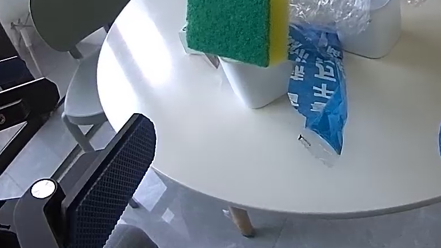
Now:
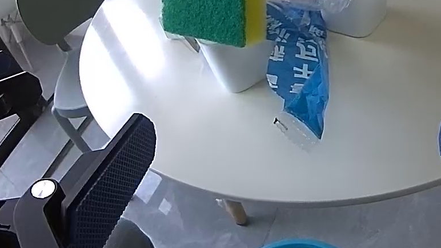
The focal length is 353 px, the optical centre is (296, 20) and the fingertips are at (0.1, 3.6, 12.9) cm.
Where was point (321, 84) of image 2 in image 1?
[341, 103]
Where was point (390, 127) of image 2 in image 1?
[403, 143]
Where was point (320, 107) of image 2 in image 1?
[340, 125]
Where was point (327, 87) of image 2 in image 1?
[345, 106]
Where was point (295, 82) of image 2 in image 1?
[315, 100]
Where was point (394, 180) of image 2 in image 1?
[402, 194]
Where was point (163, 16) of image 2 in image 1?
[187, 33]
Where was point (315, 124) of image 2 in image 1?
[336, 141]
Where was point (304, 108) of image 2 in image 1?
[326, 126]
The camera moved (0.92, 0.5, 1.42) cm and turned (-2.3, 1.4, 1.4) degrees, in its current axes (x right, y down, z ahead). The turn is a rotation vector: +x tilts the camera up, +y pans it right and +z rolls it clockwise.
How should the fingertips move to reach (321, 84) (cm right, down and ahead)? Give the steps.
In image 1: (341, 103)
Lens distortion: too large to triangulate
Depth by eye ~ 20.4 cm
Right of the camera = (x - centre x) * depth / focal length = (321 - 296) * 20.4 / 353 = 1.4 cm
Down from the camera = (y - centre y) * depth / focal length = (84 - 20) * 20.4 / 353 = 3.7 cm
Offset = (right, down, depth) - fingertips = (1.4, 3.7, 20.4) - (0.1, 3.6, 12.9) = (1.3, 0.1, 7.5) cm
Would closing now pinch that exact spot? no
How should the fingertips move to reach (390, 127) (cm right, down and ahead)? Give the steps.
In image 1: (403, 143)
Lens distortion: too large to triangulate
Depth by eye ~ 23.3 cm
Right of the camera ~ 6.6 cm
Down from the camera ~ 7.5 cm
Offset = (right, down, depth) - fingertips = (6.6, 7.5, 23.3) - (0.1, 3.6, 12.9) = (6.5, 3.9, 10.4) cm
Would closing now pinch that exact spot? no
